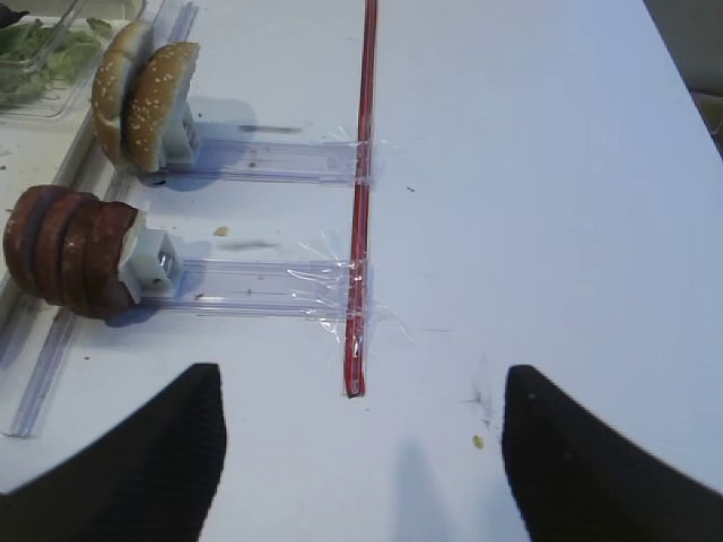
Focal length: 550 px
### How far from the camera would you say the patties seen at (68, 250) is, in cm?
It's 27.9cm away.

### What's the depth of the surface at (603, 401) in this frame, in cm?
It's about 30.2cm away.

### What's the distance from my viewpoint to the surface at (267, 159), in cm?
About 40.3cm from the camera.

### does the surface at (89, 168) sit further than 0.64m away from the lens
nope

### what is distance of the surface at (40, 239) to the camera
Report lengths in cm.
I'd say 27.7cm.

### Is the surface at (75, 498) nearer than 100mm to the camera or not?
yep

